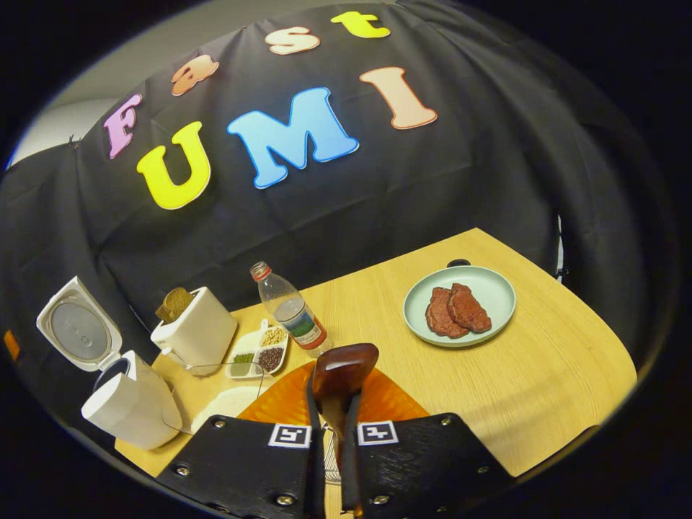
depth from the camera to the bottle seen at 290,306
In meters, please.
roughly 0.340 m
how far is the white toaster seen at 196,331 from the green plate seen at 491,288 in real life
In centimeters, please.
roughly 61.7 cm
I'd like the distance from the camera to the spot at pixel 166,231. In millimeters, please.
roughly 652 mm
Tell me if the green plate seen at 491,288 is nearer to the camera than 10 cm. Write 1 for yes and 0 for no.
0
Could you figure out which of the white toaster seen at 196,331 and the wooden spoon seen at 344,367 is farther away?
the white toaster
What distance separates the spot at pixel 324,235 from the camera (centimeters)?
roughly 69.5 cm
